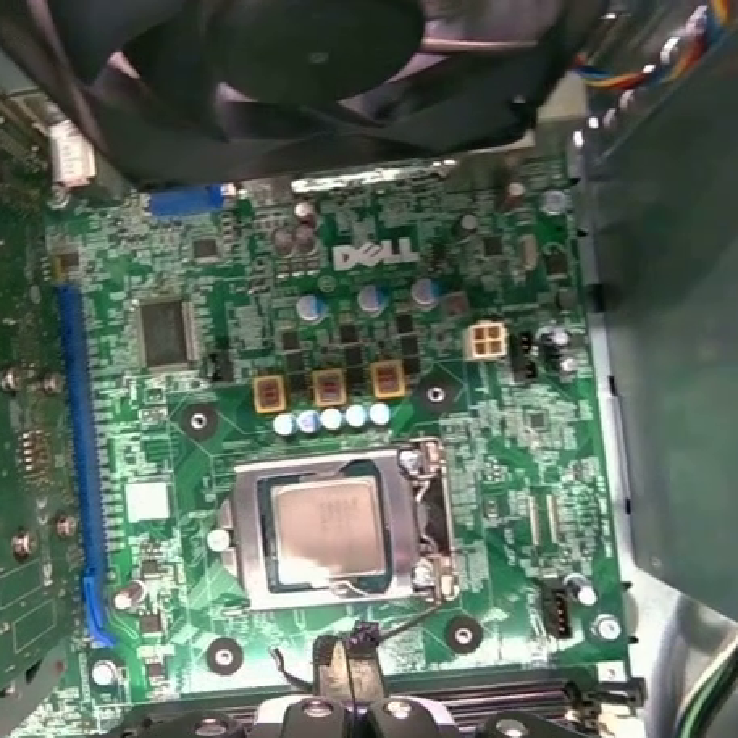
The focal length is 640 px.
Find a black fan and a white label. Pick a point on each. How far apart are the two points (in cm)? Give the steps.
Black fan: pixel (191, 89), depth ≈ 12.9 cm
White label: pixel (348, 257), depth ≈ 20.4 cm
Difference across the image ≈ 4.1 cm
Depth difference = 20.4 - 12.9 = 7.5 cm
Distance = sqrt(difference across the image^2 + depth difference^2) = sqrt(4.1^2 + 7.5^2) = 8.5 cm
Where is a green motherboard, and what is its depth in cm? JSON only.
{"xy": [283, 343], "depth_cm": 20.4}
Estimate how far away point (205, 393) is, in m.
0.205
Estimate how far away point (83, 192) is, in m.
0.194
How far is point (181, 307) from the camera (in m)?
0.204
